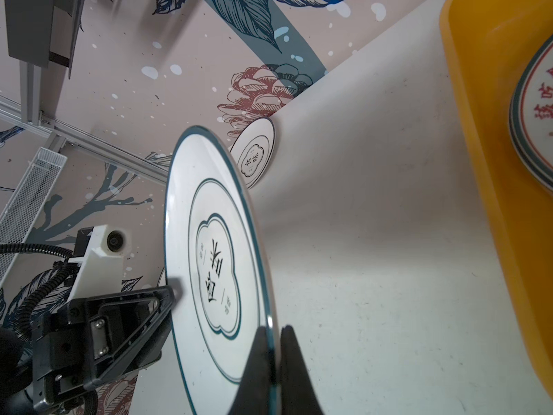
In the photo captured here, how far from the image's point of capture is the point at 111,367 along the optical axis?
0.184 meters

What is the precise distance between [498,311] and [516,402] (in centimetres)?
5.6

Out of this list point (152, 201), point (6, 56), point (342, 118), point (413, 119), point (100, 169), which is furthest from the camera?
point (152, 201)

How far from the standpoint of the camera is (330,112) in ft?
1.314

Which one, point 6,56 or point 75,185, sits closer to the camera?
point 6,56

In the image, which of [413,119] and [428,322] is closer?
[428,322]

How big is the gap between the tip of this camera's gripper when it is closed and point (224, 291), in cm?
6.0

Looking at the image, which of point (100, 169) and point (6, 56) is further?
point (100, 169)

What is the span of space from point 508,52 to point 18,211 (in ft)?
2.922

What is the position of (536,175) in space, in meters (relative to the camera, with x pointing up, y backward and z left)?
(0.021, -0.158, -0.176)

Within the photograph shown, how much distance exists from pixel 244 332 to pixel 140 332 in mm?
126

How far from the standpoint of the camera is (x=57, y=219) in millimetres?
618

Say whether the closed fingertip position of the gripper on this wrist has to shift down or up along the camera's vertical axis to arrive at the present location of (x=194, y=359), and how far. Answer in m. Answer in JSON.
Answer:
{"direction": "down", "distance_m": 0.061}

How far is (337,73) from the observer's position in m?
0.419

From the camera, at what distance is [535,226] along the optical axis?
0.179m

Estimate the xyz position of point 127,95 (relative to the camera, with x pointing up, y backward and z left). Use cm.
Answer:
(25.2, -55.4, 35.9)

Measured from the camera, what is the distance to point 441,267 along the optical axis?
222 mm

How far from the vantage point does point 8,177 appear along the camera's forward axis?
570 mm

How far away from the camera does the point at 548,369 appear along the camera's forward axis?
0.386 feet

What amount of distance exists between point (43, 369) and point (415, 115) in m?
0.426

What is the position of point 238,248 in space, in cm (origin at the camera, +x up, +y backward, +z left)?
(-2.1, -12.7, 2.0)

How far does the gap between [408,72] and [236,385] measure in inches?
14.99

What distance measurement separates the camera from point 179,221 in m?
0.195

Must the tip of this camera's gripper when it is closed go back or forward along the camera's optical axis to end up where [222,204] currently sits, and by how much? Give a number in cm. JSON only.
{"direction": "forward", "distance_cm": 4.2}

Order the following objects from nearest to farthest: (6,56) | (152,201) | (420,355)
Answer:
(420,355) < (6,56) < (152,201)

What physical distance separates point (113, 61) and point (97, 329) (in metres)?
0.512

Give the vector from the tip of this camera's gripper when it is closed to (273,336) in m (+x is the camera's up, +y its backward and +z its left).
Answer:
(0.008, 0.015, 0.000)
